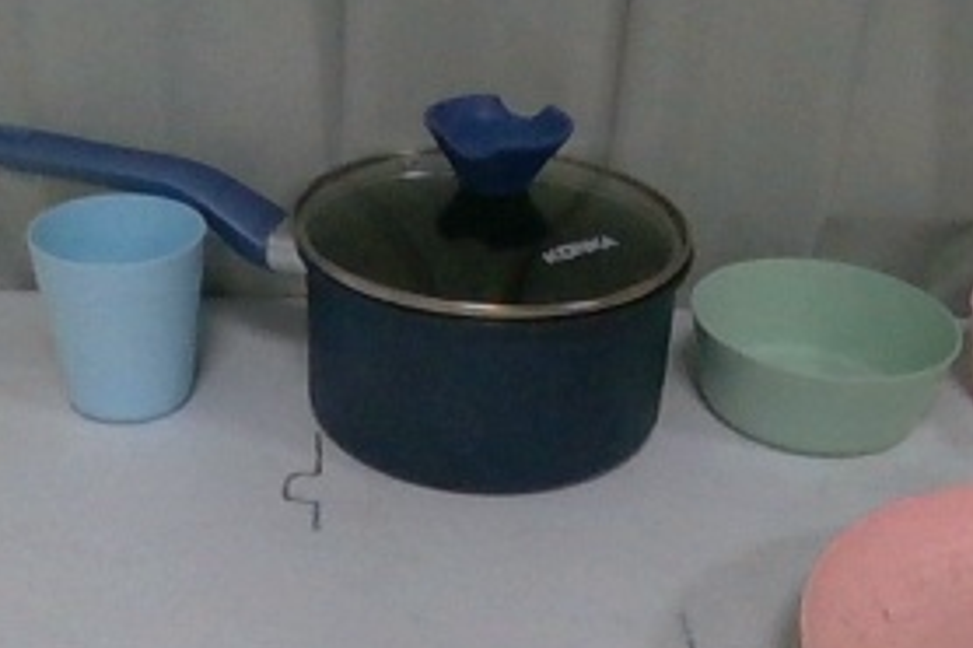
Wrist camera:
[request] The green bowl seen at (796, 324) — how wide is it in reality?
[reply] Around 11.6 cm across.
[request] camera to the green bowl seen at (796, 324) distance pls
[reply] 68.1 cm.
